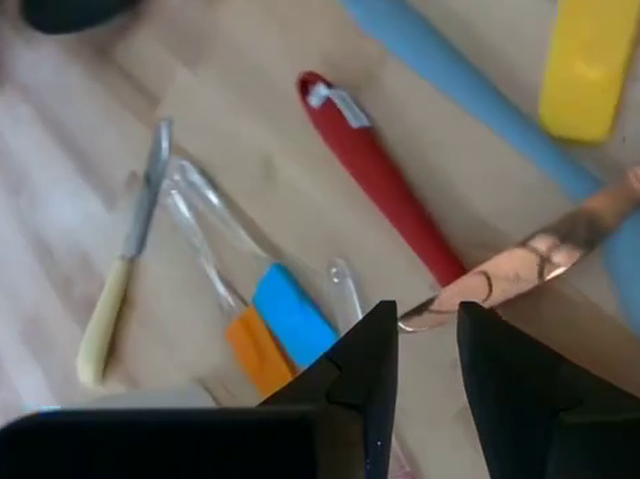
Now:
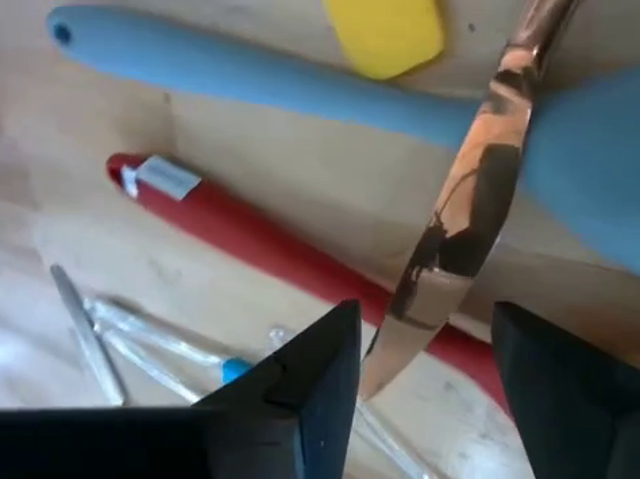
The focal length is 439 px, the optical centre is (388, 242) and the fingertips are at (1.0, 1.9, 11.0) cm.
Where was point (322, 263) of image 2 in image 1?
[427, 226]
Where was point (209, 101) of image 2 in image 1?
[413, 81]
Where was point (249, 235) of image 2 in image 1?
[387, 179]
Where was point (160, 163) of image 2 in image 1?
[346, 97]
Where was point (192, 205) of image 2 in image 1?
[357, 137]
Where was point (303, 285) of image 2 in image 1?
[405, 233]
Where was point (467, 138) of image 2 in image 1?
[583, 202]
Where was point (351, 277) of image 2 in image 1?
[442, 245]
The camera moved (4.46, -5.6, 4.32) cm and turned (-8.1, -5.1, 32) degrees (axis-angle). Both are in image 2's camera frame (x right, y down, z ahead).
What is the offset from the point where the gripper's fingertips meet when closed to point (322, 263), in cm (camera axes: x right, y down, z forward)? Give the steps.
Same point in image 1: (427, 226)
Lens distortion: small
Corrected for the turn = (427, 226) rotated by (8.1, 5.1, -32) degrees = (434, 136)
Disparity in y = 136 − 263 = -127 px
Pixels from centre = 136 − 242 = -106 px
Depth = (focal length × move down − pixels from centre × move ahead) ÷ disparity = (439 × (-5.6) − (-106) × 4.32) ÷ (-127) = (-2458.4 − (-457.92)) ÷ (-127) = -2000.48 ÷ (-127) = 15.8 cm
Right of the camera = (x − centre x) × depth ÷ focal length = (322 − 388) × 15.8 ÷ 439 = -2.4 cm
Down from the camera = (y − centre y) × depth ÷ focal length = (263 − 242) × 15.8 ÷ 439 = 0.8 cm
Offset = (right, down, depth) − fingertips = (-2.4, 0.8, 15.8) − (1.0, 1.9, 11.0) = (-3.4, -1.1, 4.8) cm
If I closed now, would that point be between the fingertips? no
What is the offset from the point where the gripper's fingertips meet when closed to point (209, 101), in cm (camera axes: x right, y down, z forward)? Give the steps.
Same point in image 1: (413, 81)
Lens distortion: small
Corrected for the turn = (413, 81) rotated by (8.1, 5.1, -32) degrees = (340, 11)
Disparity in x = 340 − 209 = 131 px
Pixels from centre = 340 − 388 = -48 px
Depth = (focal length × move right − pixels from centre × move ahead) ÷ disparity = (439 × 4.46 − (-48) × 4.32) ÷ 131 = (1957.94 − (-207.36)) ÷ 131 = 2165.3 ÷ 131 = 16.5 cm
Right of the camera = (x − centre x) × depth ÷ focal length = (209 − 388) × 16.5 ÷ 439 = -6.7 cm
Down from the camera = (y − centre y) × depth ÷ focal length = (101 − 242) × 16.5 ÷ 439 = -5.3 cm
Offset = (right, down, depth) − fingertips = (-6.7, -5.3, 16.5) − (1.0, 1.9, 11.0) = (-7.7, -7.2, 5.5) cm
If I closed now, would that point be between the fingertips? no
